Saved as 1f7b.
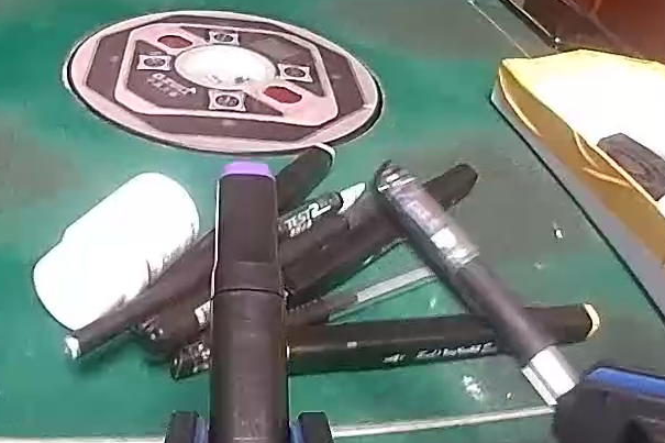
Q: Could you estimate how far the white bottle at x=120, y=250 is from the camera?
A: About 0.229 meters.
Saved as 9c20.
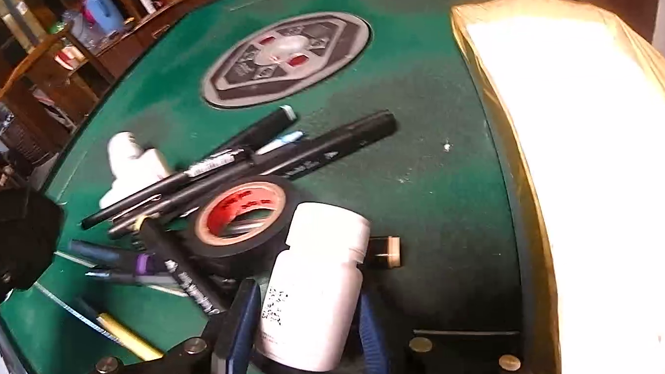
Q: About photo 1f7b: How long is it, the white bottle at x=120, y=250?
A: About 0.067 meters.
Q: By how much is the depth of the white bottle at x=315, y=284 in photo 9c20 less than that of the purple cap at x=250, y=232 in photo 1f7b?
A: 0.047 meters.
